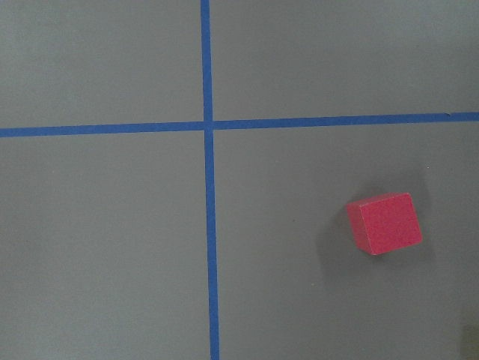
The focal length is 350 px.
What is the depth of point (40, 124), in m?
0.394
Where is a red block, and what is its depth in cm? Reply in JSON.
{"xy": [383, 223], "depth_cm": 33.4}
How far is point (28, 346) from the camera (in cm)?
38.6
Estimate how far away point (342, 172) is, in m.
0.387
